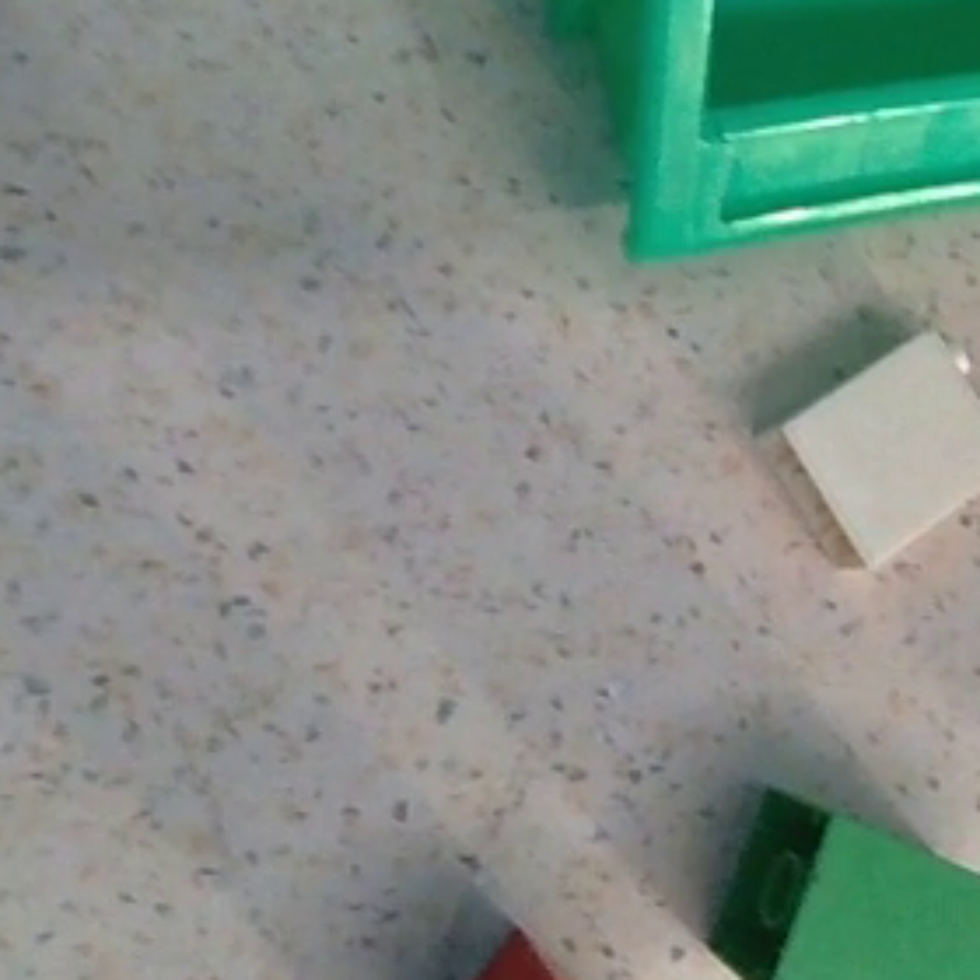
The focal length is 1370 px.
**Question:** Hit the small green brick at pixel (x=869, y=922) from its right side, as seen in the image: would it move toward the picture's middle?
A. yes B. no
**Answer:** A

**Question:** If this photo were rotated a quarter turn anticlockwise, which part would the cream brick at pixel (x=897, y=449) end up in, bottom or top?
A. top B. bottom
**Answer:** A

